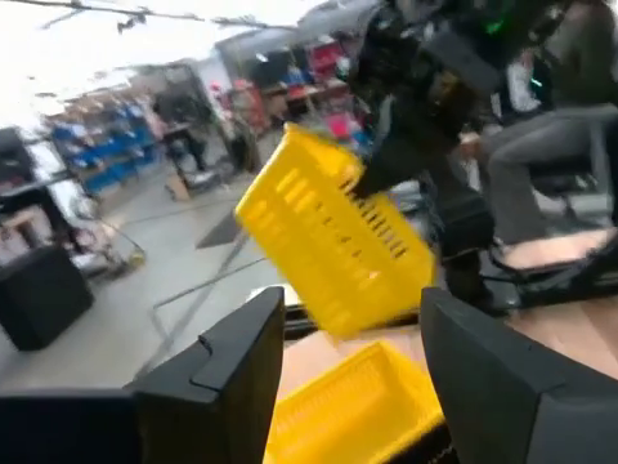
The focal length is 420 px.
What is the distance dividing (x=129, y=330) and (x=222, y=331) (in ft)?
9.83

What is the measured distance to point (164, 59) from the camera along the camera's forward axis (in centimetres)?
466.1

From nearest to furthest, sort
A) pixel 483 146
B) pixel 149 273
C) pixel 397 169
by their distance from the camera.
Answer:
pixel 397 169 < pixel 483 146 < pixel 149 273

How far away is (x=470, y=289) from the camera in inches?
22.08

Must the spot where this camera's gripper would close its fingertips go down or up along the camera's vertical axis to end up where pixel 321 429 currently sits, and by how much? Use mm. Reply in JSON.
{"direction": "down", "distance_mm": 162}

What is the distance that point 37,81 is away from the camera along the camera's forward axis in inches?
171.68

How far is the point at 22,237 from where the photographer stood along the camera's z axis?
3.50 m

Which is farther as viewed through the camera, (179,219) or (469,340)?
(179,219)

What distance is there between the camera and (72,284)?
316.7 cm

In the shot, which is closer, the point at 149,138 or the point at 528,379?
the point at 528,379

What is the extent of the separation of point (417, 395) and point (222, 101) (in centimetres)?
497.6

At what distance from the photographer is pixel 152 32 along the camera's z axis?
4.55 metres

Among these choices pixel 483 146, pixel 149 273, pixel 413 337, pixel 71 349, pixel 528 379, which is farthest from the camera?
pixel 149 273

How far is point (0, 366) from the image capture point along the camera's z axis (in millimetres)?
2842

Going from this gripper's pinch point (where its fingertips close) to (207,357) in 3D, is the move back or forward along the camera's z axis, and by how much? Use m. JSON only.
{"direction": "back", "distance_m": 0.042}

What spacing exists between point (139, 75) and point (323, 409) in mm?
5030

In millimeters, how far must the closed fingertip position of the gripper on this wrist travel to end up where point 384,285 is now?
193

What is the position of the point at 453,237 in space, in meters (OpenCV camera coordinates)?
(0.187, 0.008, 0.532)

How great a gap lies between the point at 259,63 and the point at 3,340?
3710 mm

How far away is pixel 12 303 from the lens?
2745 millimetres

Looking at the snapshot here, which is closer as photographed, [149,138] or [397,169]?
[397,169]

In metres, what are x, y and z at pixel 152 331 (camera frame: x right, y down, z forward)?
(-0.993, 0.635, 2.668)

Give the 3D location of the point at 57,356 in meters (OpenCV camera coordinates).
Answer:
(-1.644, 0.814, 2.744)

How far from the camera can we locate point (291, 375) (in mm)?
508

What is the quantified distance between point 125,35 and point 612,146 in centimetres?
463.8

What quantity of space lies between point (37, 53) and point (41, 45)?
0.09 metres

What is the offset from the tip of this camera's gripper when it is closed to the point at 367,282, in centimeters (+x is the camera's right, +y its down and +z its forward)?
(2.9, 1.7, 19.1)
